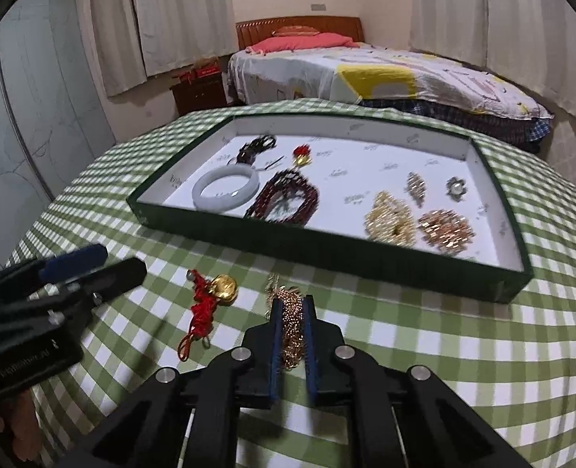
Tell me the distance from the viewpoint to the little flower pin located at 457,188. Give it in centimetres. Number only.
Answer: 18.5
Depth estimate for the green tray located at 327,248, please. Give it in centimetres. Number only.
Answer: 14.1
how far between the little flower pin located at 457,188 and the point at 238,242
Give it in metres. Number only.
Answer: 0.197
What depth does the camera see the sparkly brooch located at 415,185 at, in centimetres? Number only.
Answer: 20.1
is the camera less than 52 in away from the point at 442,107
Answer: yes
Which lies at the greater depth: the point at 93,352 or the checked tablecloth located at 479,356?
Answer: point at 93,352
